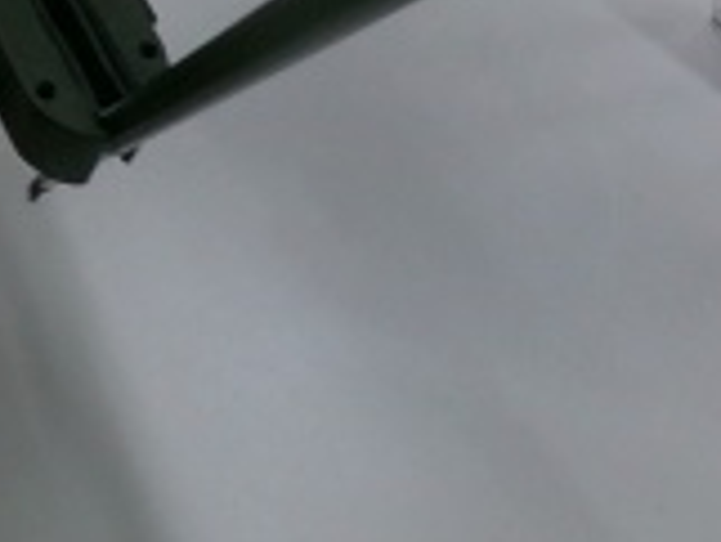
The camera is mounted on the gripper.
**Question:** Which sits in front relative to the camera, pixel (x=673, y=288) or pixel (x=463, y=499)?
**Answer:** pixel (x=463, y=499)

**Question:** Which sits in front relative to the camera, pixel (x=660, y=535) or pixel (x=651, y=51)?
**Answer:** pixel (x=660, y=535)

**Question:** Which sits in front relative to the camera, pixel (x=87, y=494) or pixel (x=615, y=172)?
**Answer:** pixel (x=87, y=494)

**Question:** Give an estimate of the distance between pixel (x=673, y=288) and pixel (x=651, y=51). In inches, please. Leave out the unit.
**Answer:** 4.2

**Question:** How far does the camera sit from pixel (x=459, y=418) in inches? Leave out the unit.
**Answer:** 9.6

